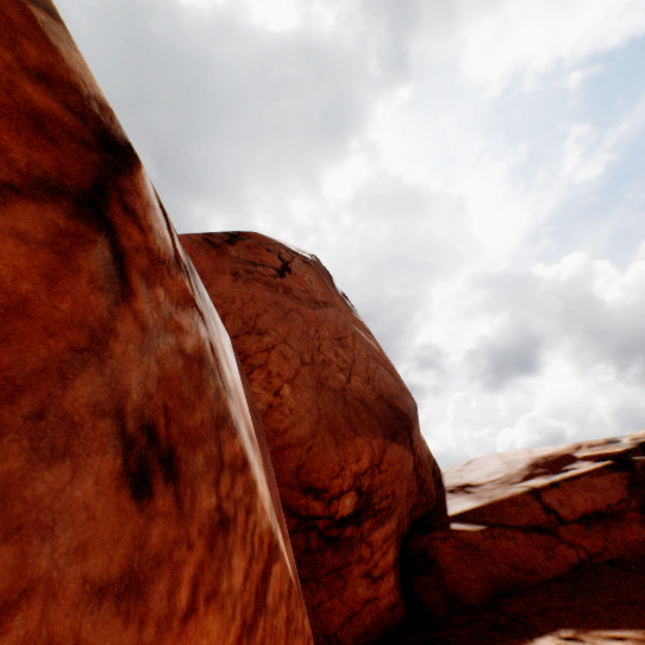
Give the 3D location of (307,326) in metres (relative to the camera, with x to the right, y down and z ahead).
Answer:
(-0.42, 0.13, 10.34)

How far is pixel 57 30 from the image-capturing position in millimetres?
1953

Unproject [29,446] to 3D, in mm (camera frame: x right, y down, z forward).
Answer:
(-884, 375, 1113)

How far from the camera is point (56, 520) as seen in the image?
116 centimetres

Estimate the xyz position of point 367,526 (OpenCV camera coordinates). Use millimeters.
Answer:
(1011, 4697, 8651)

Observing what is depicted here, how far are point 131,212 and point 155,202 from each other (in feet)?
0.83

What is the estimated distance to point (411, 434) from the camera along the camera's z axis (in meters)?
11.2

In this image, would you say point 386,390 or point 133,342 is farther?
point 386,390

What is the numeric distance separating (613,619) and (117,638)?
10.5 meters

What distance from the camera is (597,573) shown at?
9.12m

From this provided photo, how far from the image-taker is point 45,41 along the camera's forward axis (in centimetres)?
175

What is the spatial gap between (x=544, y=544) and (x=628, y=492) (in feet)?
10.3

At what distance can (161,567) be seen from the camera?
1.60 m

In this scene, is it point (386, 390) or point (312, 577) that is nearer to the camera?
point (312, 577)

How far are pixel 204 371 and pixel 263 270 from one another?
8232mm

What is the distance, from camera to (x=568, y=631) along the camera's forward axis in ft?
25.0

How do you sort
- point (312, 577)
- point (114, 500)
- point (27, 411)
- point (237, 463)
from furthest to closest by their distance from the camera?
point (312, 577), point (237, 463), point (114, 500), point (27, 411)

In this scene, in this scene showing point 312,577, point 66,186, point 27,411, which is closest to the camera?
point 27,411

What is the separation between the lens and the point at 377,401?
10.6 meters

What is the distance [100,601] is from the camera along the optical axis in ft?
4.15

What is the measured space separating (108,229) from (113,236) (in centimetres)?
4

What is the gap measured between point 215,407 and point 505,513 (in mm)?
11475

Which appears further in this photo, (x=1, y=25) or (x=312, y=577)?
(x=312, y=577)
